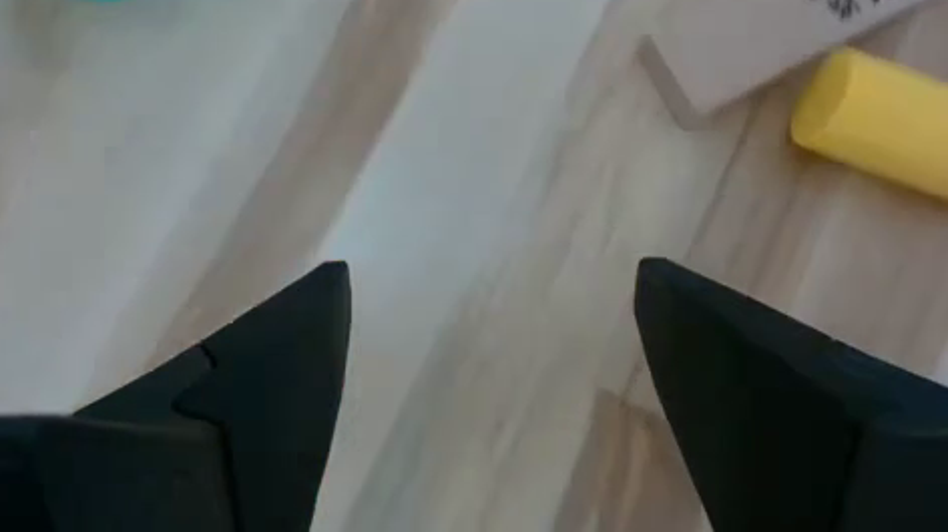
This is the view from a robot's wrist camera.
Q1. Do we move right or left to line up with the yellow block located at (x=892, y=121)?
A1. Relative to the end effector, the yellow block located at (x=892, y=121) falls on the right.

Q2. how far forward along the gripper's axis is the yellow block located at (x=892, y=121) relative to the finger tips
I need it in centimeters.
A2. Measured along the approach axis, the fingertips are short of the yellow block located at (x=892, y=121) by 7 centimeters.

